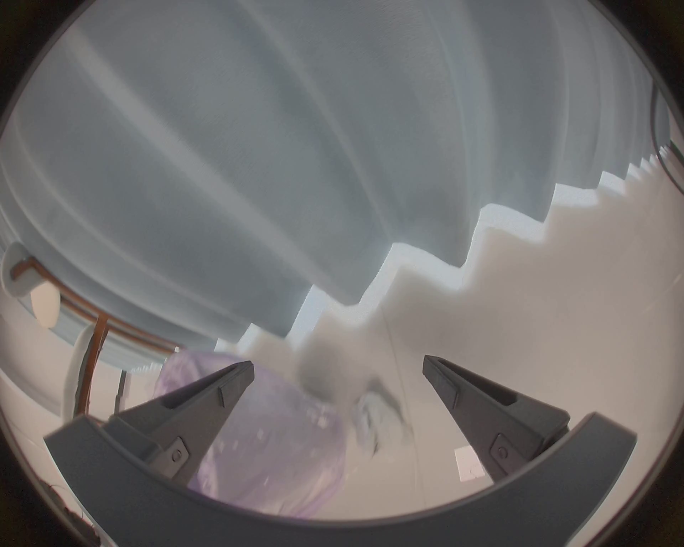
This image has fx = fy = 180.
(1) Quick sanity check: point (381, 372) more than 700 mm out from the camera? Write 1 for yes and 0 for no.
Solution: 0
(2) how far away is point (479, 357) from the camera in this shot
Give it in mm. No need to be exact.
Solution: 225
(3) Measure the straight-line distance from point (441, 125) to point (325, 244). Give it in mm. No need to be exact.
Solution: 185
(4) Point (433, 152) and point (178, 270): which of them is farther from the lens?
Solution: point (178, 270)
(5) Next, the distance between point (178, 270) and point (479, 357). Give it in mm. No need to be exact.
Solution: 469
(6) Which of these two is further from the camera: point (441, 125), point (325, 244)?
Solution: point (325, 244)
